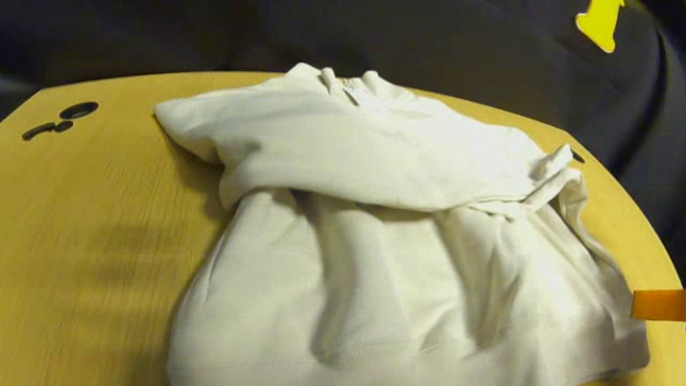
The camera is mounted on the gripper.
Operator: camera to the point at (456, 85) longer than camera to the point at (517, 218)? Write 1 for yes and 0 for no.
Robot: 1
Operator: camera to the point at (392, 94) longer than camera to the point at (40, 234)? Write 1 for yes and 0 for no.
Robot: 1
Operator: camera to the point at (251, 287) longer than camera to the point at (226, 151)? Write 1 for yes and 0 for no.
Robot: 0
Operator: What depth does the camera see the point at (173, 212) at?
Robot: 22.1 centimeters
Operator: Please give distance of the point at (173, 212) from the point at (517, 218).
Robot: 29.1 centimeters
